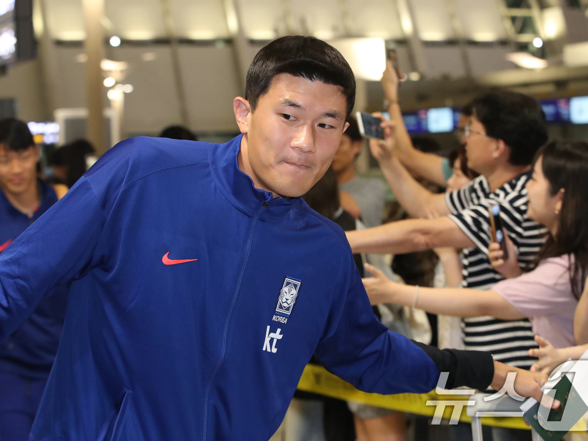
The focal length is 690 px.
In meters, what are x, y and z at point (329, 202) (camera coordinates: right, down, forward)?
(0.17, -0.09, 3.37)

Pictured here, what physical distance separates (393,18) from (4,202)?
63.8ft

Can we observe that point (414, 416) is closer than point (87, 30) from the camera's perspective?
Yes

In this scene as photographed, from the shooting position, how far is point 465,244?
3074 millimetres

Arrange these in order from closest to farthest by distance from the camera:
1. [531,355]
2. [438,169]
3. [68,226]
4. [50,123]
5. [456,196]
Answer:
[68,226], [531,355], [456,196], [438,169], [50,123]

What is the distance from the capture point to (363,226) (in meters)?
3.73

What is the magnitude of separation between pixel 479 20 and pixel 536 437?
20.8 m

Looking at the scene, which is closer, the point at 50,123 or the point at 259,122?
the point at 259,122

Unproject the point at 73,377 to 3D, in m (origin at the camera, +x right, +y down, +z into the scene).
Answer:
(-0.54, 0.39, 1.67)

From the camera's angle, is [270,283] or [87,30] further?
[87,30]

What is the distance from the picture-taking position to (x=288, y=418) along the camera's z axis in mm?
3745

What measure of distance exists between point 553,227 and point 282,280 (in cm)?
155

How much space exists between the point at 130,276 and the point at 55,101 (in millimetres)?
18125

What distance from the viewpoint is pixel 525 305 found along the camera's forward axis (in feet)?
8.92

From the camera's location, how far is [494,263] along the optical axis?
9.41ft

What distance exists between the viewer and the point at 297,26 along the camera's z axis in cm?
2014

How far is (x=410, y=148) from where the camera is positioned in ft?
14.8

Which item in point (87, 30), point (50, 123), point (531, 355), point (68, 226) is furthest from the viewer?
point (50, 123)

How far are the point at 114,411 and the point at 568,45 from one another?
1367cm

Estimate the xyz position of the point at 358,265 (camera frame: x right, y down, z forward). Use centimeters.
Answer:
(32, 22, 337)

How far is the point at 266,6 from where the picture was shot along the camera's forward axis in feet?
66.5

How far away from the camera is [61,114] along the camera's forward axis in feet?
41.3

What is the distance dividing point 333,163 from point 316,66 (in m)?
2.65
